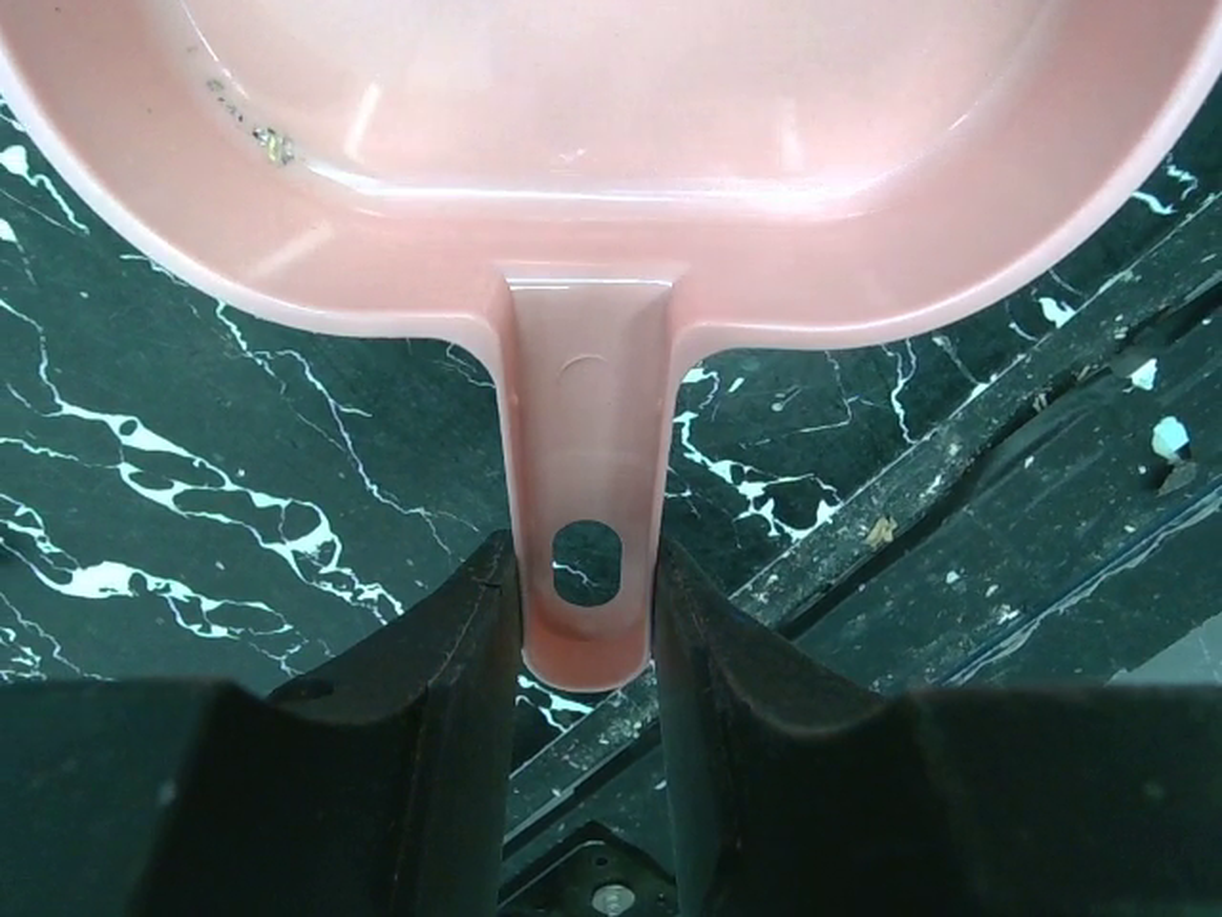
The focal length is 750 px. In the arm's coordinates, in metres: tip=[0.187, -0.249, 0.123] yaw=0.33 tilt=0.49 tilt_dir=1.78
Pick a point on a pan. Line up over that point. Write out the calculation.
Pan: pixel (573, 172)
Going straight down, the gripper lands at: (569, 396)
Offset right in the picture: about -0.003 m
Offset up in the picture: about 0.071 m
Picture right, in the arm's axes = (cos(yaw), sin(yaw)) = (cos(0.33), sin(0.33)) = (0.946, 0.324)
Picture up, in the arm's axes = (-sin(yaw), cos(yaw)) = (-0.324, 0.946)
Move = offset right * picture right + offset up * picture up = -0.003 * (0.946, 0.324) + 0.071 * (-0.324, 0.946) = (-0.026, 0.066) m
New position = tip + move = (0.187, -0.249) + (-0.026, 0.066) = (0.161, -0.183) m
Length of the move = sqrt((-0.026)^2 + 0.066^2) = 0.071 m
Lined up before the move (within 0.02 m)? 0.071 >= 0.02, so no
